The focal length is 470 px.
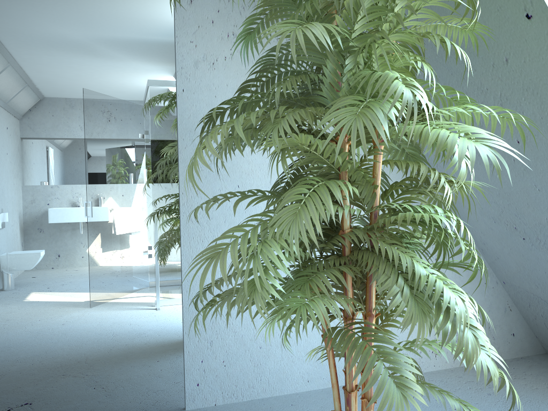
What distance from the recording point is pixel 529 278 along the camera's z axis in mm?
2578

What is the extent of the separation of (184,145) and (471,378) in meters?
1.98

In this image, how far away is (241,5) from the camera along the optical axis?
2341 millimetres

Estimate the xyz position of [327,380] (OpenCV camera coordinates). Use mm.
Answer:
(283, 928, 2521)

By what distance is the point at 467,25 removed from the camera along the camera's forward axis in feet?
4.61

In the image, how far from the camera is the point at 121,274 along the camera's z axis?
2.21 m

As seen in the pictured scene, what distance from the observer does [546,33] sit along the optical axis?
5.14ft

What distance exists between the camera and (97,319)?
2181 mm

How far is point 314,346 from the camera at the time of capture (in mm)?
2495

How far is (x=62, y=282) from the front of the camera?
213 cm

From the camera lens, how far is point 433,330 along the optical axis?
272 centimetres

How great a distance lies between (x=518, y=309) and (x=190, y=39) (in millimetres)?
2449

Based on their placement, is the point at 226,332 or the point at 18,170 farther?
the point at 226,332

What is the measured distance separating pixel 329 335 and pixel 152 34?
167 centimetres

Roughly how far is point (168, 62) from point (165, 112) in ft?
0.77

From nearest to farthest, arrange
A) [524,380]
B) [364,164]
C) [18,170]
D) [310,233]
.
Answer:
[310,233], [364,164], [18,170], [524,380]

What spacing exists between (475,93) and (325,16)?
1017 millimetres

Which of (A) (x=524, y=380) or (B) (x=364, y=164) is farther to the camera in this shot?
(A) (x=524, y=380)

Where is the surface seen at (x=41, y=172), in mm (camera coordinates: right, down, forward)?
(-1028, -148, 2099)

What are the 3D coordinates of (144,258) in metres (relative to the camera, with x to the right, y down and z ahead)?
(-0.61, 0.25, 2.24)

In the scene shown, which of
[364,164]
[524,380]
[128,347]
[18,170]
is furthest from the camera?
[524,380]

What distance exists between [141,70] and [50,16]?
436 mm

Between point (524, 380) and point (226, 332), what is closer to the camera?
point (226, 332)
